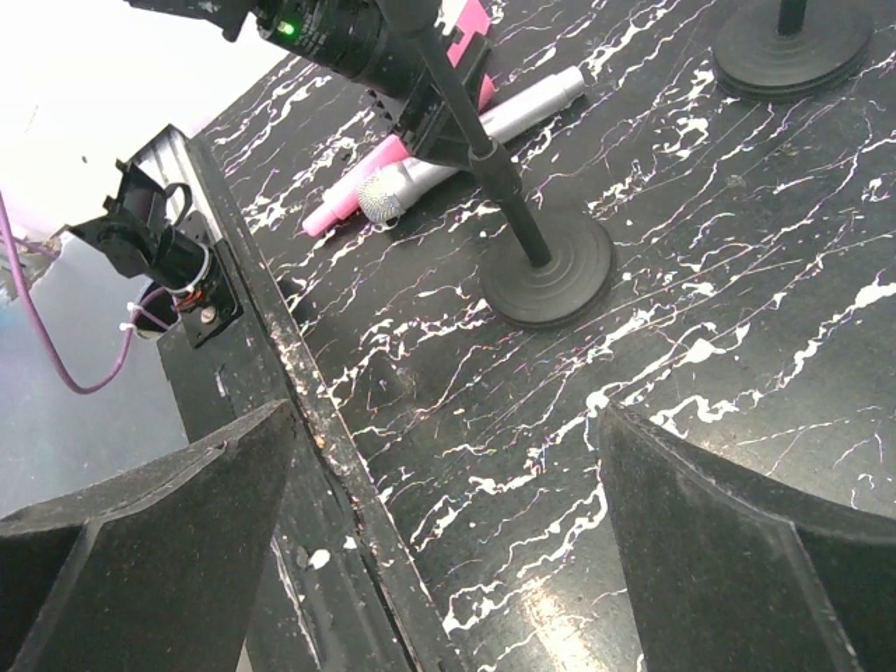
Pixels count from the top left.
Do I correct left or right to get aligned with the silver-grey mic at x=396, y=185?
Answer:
left
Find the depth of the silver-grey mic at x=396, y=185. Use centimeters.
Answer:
50.1
